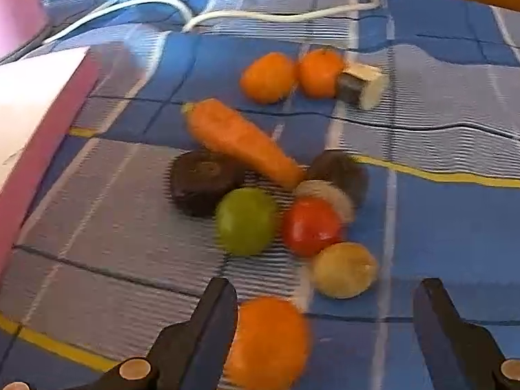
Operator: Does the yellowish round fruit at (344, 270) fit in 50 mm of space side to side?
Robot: Yes
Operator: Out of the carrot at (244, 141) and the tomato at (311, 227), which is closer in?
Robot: tomato
